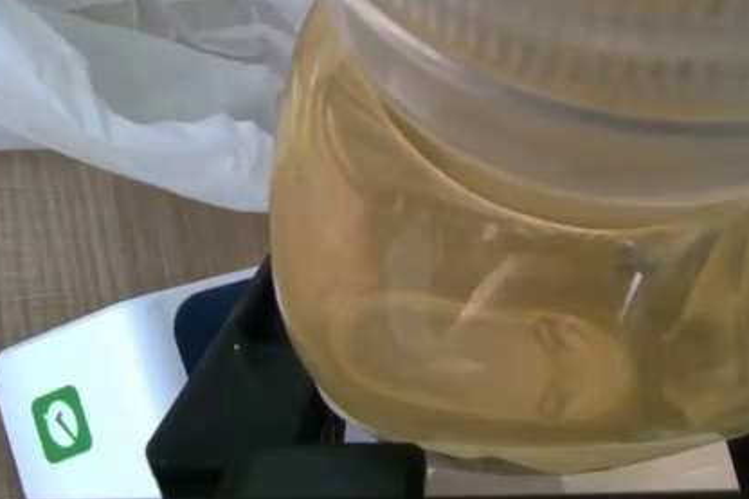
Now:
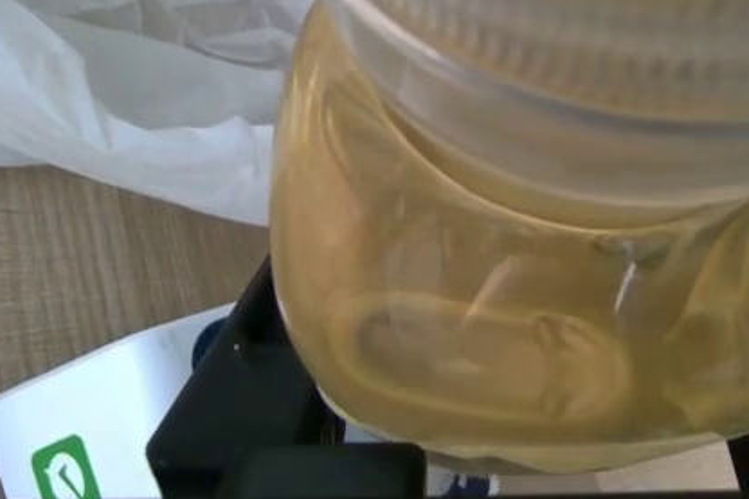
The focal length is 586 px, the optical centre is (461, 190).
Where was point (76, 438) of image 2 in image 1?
[71, 388]
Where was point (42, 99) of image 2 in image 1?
[51, 96]
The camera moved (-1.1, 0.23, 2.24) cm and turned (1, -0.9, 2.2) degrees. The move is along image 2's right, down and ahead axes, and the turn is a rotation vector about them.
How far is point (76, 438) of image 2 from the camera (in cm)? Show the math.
Match in image 1: (71, 388)
Lens distortion: small
Corrected for the turn = (71, 388) rotated by (-1, 0.9, -2.2) degrees = (90, 412)
Shift in y = 412 - 438 = -26 px
Pixels from centre = 412 - 190 = 222 px
Depth = (focal length * move down - pixels from centre * move ahead) / shift = (586 * 0.23 - 222 * 2.24) / (-26) = (134.78 - 497.28) / (-26) = -362.5 / (-26) = 13.9 cm
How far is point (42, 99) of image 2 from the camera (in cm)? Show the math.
Match in image 1: (51, 96)
Lens distortion: small
Corrected for the turn = (51, 96) rotated by (-1, 0.9, -2.2) degrees = (62, 123)
Shift in y = 123 - 99 = 24 px
Pixels from centre = 123 - 190 = -67 px
Depth = (focal length * move down - pixels from centre * move ahead) / shift = (586 * 0.23 - (-67) * 2.24) / 24 = (134.78 - (-150.08)) / 24 = 284.86 / 24 = 11.9 cm
